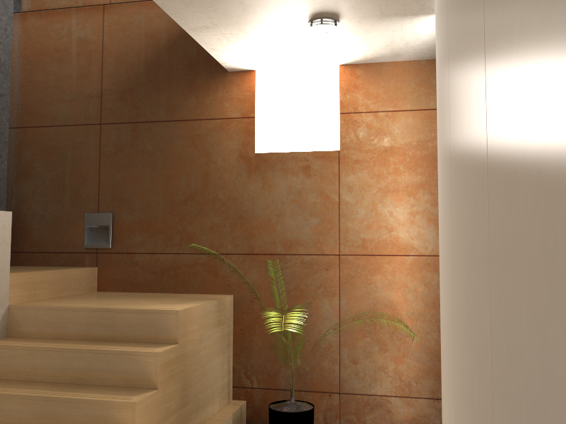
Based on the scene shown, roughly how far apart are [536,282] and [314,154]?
366cm

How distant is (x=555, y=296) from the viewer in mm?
449

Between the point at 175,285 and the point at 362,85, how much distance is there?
1.93 m

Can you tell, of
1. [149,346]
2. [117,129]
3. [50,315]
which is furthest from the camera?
[117,129]

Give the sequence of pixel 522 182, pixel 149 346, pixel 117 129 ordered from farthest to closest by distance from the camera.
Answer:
pixel 117 129, pixel 149 346, pixel 522 182

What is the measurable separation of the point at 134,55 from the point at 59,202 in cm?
126

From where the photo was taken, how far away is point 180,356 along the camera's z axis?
325 cm

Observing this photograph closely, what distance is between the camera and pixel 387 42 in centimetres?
368

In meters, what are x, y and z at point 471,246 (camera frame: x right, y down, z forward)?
(0.34, 0.06, 1.08)

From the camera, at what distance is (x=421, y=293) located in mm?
3945

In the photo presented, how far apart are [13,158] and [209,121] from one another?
1.62 m

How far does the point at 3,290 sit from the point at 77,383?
2.54 feet

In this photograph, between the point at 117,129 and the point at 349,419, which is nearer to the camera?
the point at 349,419

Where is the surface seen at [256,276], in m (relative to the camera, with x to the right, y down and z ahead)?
(-0.18, 0.45, 4.18)

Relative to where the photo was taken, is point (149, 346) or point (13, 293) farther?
point (13, 293)

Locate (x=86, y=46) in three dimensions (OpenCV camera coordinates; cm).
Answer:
(-151, -128, 456)

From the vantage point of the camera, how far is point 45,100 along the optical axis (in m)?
4.61

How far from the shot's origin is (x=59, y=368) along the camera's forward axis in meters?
3.09

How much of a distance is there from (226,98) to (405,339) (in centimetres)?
207

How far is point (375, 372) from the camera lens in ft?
13.1

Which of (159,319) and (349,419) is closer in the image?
(159,319)

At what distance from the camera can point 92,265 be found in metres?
4.45

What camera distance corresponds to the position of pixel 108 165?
4.47m
